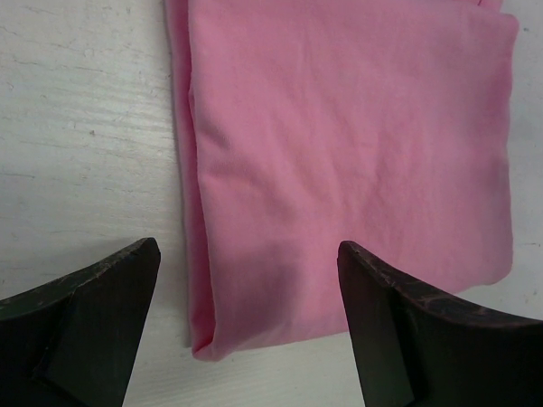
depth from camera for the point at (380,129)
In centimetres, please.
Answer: 20.0 centimetres
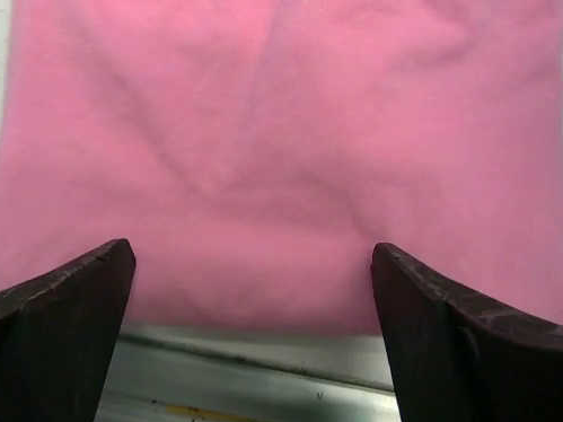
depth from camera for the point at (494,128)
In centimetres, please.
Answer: 16.2 centimetres
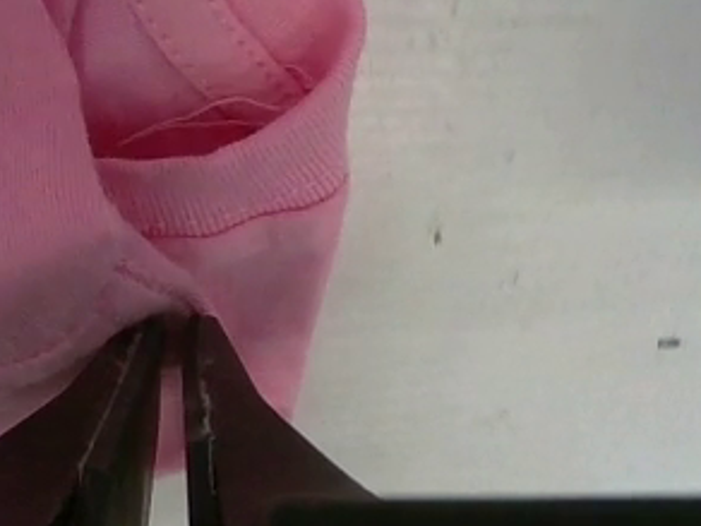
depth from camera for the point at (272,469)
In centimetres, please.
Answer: 8.8 centimetres
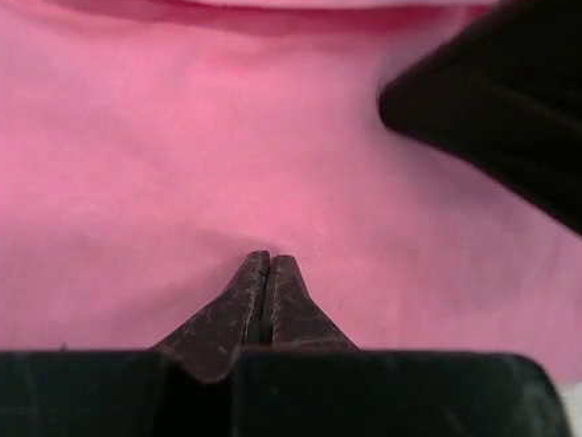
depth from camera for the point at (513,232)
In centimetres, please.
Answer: 17.4 centimetres
